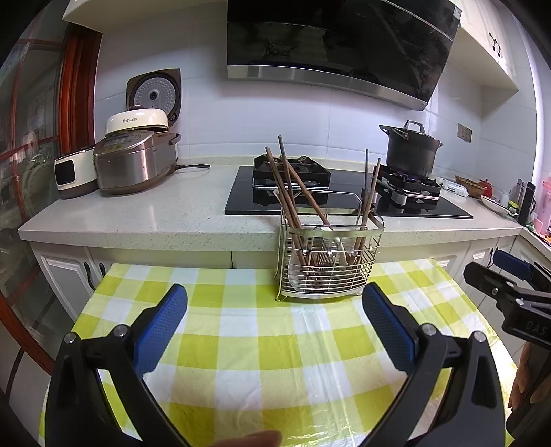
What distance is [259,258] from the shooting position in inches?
16.31

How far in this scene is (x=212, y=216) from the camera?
414 millimetres

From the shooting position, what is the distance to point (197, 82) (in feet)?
2.30

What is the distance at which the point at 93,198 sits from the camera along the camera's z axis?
1.677 feet

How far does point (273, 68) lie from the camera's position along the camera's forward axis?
0.63 metres

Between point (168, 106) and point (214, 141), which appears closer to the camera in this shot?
point (168, 106)

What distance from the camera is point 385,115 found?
825 millimetres

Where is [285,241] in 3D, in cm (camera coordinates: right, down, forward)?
(1.5, 2.1, 30.2)

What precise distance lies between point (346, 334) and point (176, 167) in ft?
2.49

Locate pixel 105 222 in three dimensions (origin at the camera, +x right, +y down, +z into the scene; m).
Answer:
(-0.383, -0.008, 0.370)

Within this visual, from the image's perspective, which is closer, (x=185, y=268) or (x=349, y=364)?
(x=349, y=364)

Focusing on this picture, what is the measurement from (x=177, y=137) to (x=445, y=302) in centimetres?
94.9

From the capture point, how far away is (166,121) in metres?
0.58

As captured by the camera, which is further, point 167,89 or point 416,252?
point 167,89

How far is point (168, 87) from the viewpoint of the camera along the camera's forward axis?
2.099 ft

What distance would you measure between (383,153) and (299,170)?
619mm

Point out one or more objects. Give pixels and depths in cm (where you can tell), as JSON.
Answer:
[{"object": "pale stone kitchen counter", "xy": [137, 213], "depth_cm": 41.7}, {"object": "worktop", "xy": [261, 347], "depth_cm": 26.5}, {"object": "rice cooker", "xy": [134, 161], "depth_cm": 48.8}, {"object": "wire utensil rack", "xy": [328, 256]}]

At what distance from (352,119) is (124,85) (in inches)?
42.84
